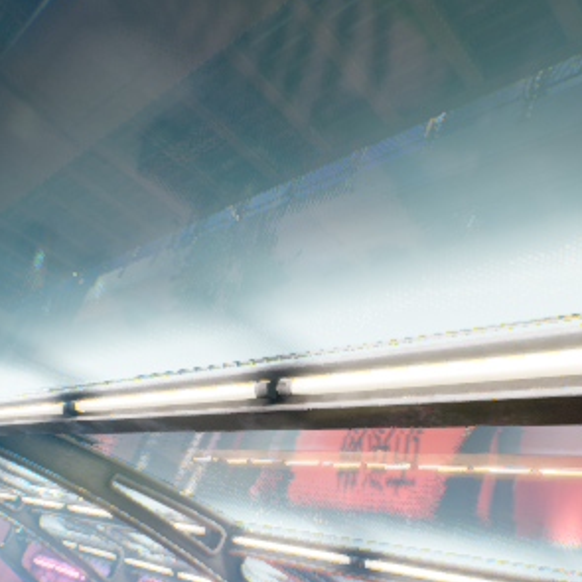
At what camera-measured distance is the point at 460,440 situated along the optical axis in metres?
21.0

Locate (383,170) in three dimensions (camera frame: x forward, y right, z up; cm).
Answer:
(1709, 239, 289)

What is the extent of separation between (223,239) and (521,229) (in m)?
10.4

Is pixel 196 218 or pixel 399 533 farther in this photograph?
pixel 399 533

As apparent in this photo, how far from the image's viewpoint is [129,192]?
60.6 ft

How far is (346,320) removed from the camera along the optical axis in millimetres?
18912

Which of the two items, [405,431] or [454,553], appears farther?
[454,553]

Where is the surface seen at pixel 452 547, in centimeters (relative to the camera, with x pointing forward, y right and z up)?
(3612, 994, -1571)

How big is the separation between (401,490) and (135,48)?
2017 inches

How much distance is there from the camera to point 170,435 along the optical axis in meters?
32.8

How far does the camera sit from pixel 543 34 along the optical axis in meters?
10.9

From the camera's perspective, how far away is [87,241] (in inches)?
845

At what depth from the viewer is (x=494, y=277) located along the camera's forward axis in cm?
1505

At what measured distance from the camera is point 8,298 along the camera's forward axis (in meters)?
27.7

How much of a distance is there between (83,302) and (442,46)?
2124 cm

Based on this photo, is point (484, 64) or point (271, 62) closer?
point (484, 64)

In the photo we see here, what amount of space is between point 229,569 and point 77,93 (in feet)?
31.0

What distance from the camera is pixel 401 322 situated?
703 inches

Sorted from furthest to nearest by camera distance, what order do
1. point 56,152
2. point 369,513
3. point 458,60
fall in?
point 369,513 → point 56,152 → point 458,60

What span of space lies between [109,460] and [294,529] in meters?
41.8

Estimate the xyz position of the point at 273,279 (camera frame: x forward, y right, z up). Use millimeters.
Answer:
(19549, -520, 199)

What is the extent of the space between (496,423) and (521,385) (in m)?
0.17

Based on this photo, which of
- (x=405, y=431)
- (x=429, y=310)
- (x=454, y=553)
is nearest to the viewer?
(x=429, y=310)
